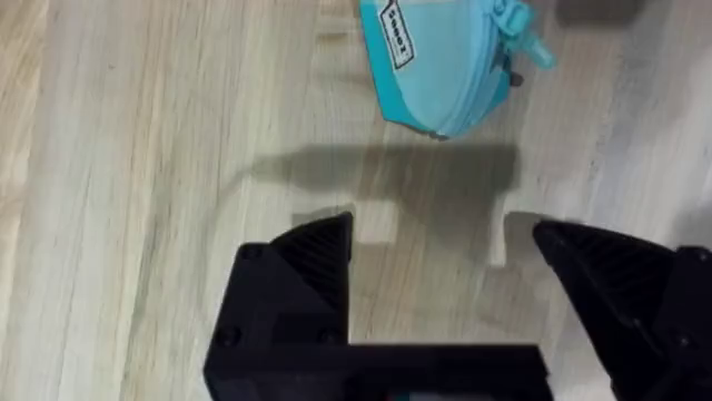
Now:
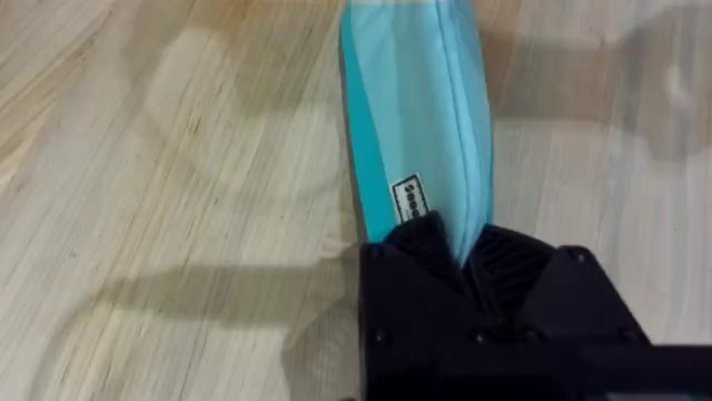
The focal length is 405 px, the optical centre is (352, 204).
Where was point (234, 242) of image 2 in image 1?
[236, 33]
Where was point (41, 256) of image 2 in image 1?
[90, 72]
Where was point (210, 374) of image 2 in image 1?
[239, 150]
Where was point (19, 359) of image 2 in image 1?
[99, 152]
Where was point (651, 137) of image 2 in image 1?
out of view
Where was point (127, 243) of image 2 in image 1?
[149, 50]
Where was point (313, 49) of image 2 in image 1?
out of view
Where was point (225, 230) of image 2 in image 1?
[226, 22]
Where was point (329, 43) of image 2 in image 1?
out of view
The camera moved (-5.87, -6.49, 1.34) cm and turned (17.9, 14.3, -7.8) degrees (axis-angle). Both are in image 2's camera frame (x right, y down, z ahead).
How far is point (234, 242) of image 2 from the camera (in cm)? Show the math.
Match in image 1: (236, 33)
Lens distortion: small
Corrected for the turn = (236, 33) rotated by (-17.9, -14.3, 7.8) degrees = (149, 139)
Disparity in y = 139 − 242 = -103 px
Pixels from centre = 139 − 204 = -65 px
Depth = (focal length × move down − pixels from centre × move ahead) ÷ disparity = (405 × (-6.49) − (-65) × 1.34) ÷ (-103) = (-2628.45 − (-87.1)) ÷ (-103) = -2541.35 ÷ (-103) = 24.7 cm
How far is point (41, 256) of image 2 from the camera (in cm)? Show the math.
Match in image 1: (90, 72)
Lens distortion: small
Corrected for the turn = (90, 72) rotated by (-17.9, -14.3, 7.8) degrees = (-40, 144)
Disparity in y = 144 − 256 = -112 px
Pixels from centre = 144 − 204 = -60 px
Depth = (focal length × move down − pixels from centre × move ahead) ÷ disparity = (405 × (-6.49) − (-60) × 1.34) ÷ (-112) = (-2628.45 − (-80.4)) ÷ (-112) = -2548.05 ÷ (-112) = 22.8 cm
